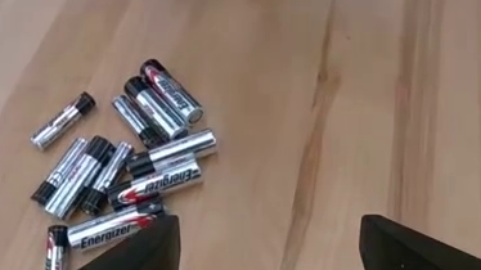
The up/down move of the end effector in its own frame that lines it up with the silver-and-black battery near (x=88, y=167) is 0.023 m down.
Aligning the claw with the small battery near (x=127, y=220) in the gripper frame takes 0.064 m left and 0.043 m down.
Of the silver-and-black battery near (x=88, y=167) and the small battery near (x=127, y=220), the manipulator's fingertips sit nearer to the small battery.
